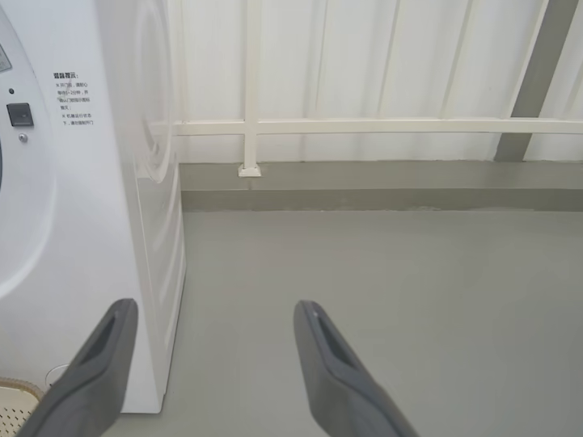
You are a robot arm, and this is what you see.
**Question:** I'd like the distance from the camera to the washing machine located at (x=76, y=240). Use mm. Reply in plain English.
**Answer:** The distance from the camera to the washing machine located at (x=76, y=240) is 379 mm.

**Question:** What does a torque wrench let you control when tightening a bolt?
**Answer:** It lets you control how much turning force is applied to the bolt.

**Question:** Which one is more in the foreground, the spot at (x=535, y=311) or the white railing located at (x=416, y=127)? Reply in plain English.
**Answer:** Comparing how far the spot at (x=535, y=311) and the white railing located at (x=416, y=127) are from the camera, the nearer is the spot at (x=535, y=311).

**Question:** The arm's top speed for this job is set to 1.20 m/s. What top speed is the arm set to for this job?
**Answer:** The arm's top speed is set to 1.20 m/s.

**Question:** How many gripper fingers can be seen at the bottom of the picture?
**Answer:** Two gripper fingers

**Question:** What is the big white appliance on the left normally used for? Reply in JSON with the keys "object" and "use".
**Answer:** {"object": "washing machine", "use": "washing clothes"}

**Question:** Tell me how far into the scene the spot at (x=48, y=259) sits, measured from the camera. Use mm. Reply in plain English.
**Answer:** Along the camera's viewing axis, the spot at (x=48, y=259) is 385 mm out.

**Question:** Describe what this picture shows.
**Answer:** Two grey gripper fingers reach over a plain grey floor, with a white front-loading machine on the left and a pale railing along the back.

